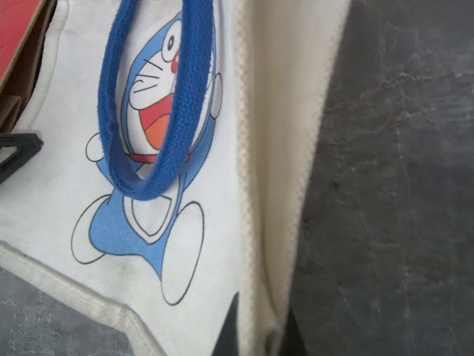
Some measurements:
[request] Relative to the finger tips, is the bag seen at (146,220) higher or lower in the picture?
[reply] Higher
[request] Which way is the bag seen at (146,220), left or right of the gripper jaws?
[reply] Left
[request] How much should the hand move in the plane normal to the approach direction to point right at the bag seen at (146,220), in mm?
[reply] 78 mm left / 36 mm down
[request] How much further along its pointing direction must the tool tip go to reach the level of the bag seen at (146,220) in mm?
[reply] About 88 mm
